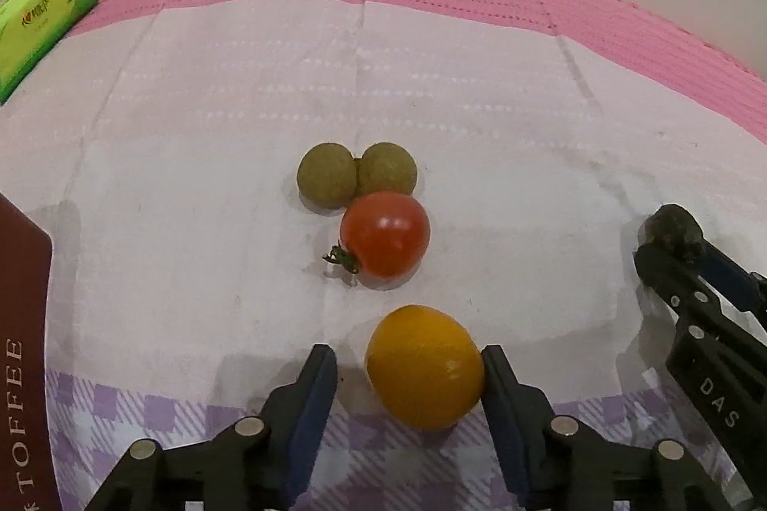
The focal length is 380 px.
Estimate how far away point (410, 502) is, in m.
0.11
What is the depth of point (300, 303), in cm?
13.0
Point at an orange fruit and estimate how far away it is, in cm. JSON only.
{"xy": [426, 371], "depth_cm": 10.2}
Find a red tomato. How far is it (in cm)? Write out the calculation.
Location: (385, 231)
Opposite edges: (343, 217), (423, 254)
Apparent span = √((423 − 343)² + (254 − 217)²) = 88 px
True span ≈ 3.0 cm
Depth = focal length × true span / apparent span = 380 × 3.0 / 88 = 13.0 cm
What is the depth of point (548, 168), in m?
0.18
